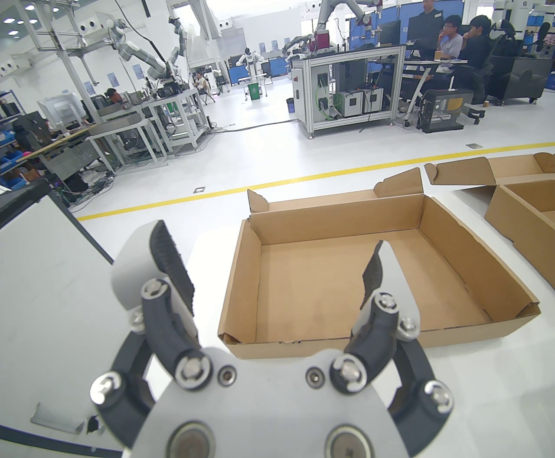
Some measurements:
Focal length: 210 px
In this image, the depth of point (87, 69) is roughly 343.4 cm.
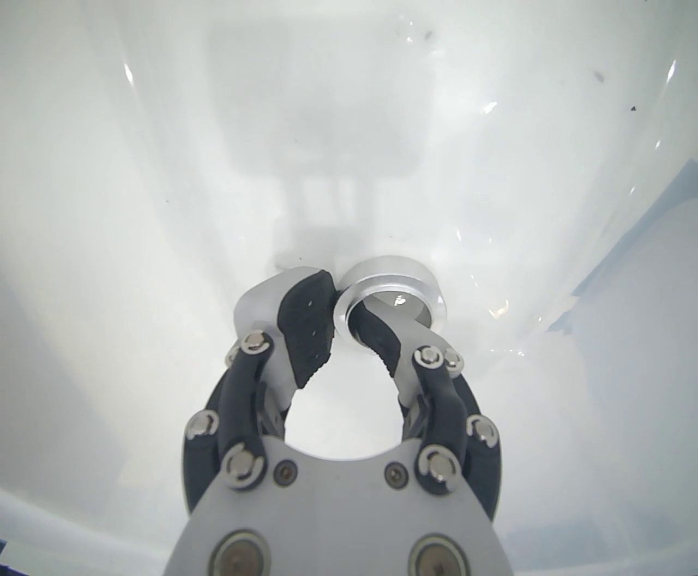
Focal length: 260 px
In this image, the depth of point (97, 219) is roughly 11.0 cm.
